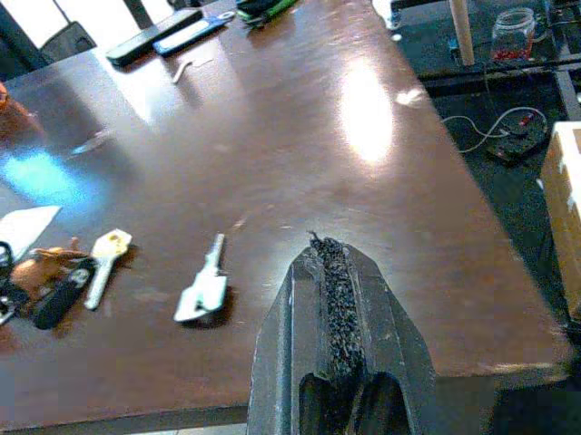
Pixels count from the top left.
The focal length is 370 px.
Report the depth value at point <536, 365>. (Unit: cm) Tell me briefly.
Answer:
In camera coordinates, point <536, 365> has a depth of 11.8 cm.
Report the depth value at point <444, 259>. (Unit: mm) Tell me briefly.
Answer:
The range from the camera to point <444, 259> is 153 mm.
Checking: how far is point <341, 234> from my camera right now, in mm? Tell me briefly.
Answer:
The depth of point <341, 234> is 180 mm.
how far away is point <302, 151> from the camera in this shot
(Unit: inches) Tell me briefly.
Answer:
The range from the camera to point <302, 151> is 9.5 in.
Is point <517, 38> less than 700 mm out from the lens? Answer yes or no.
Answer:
no
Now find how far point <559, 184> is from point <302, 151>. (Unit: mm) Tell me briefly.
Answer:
Between point <302, 151> and point <559, 184>, the distance is 689 mm.
